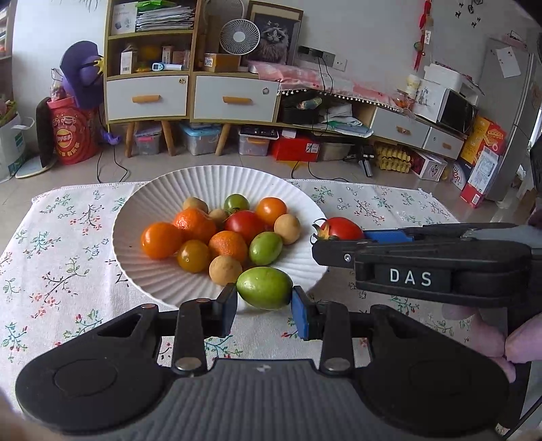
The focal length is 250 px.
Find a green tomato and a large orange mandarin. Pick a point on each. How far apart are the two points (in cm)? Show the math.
Green tomato: pixel (264, 287), depth ~ 13.9 cm
Large orange mandarin: pixel (198, 227), depth ~ 22.0 cm
Offset in the image plane ~ 6.8 cm
Depth offset = 22.0 - 13.9 = 8.1 cm
Distance = sqrt(offset in the image plane**2 + depth offset**2) = sqrt(6.8**2 + 8.1**2) = 10.6 cm
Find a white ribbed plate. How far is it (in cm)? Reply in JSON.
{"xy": [157, 203], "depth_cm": 25.4}
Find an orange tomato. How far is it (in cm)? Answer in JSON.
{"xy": [161, 237], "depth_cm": 19.4}
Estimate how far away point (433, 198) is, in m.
0.448
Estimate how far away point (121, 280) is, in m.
0.204
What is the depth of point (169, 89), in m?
0.862
